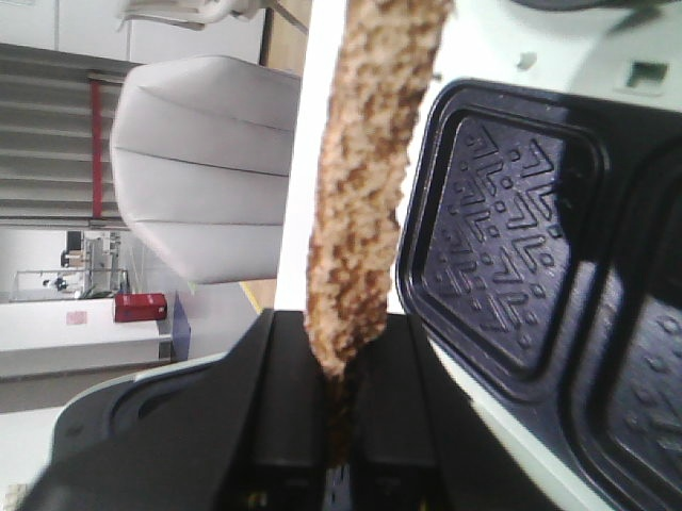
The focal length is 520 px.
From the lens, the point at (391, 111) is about 9 centimeters away.
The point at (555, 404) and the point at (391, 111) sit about 18 centimeters from each other.
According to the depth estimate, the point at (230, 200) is 118 centimeters from the camera.
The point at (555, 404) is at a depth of 21 centimeters.
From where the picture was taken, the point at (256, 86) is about 104 centimeters away.
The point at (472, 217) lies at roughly 27 centimeters from the camera.
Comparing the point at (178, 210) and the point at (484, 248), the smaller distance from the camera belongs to the point at (484, 248).
